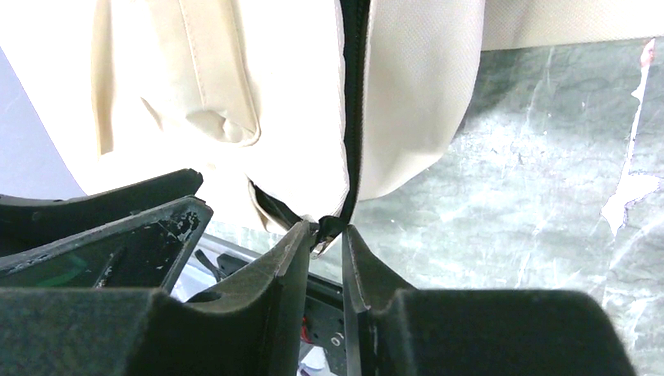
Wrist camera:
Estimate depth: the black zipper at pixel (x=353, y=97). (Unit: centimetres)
12.2

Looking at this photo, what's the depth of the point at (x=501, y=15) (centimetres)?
15.8

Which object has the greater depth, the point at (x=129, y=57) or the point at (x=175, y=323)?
point at (x=129, y=57)

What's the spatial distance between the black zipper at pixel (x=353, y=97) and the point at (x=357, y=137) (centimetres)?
1.5

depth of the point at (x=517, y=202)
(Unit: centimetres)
19.2

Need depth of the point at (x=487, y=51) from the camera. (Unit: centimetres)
16.9

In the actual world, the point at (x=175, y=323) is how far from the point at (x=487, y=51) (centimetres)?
18.0

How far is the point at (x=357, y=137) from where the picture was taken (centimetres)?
12.9

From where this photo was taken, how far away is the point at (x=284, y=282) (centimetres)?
8.4

